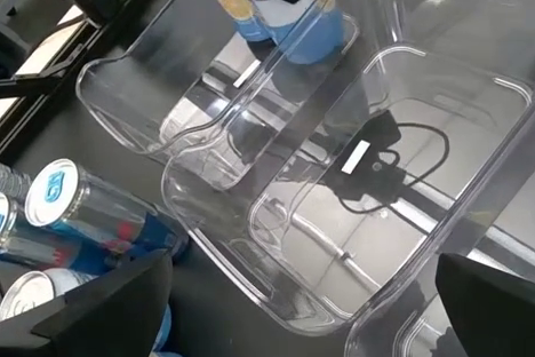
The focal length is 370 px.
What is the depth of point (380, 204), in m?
0.305
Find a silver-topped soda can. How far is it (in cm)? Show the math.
Pixel: (78, 206)
Opposite edges: (99, 244), (117, 188)
Span in the image = sqrt((117 - 99)^2 + (244 - 188)^2) = 59 px
Actual span: about 4.6 cm
Distance from the camera = focal length * actual span / span in the image = 370 * 4.6 / 59 = 28.8 cm
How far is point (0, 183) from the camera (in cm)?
39.0
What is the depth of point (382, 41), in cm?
36.2
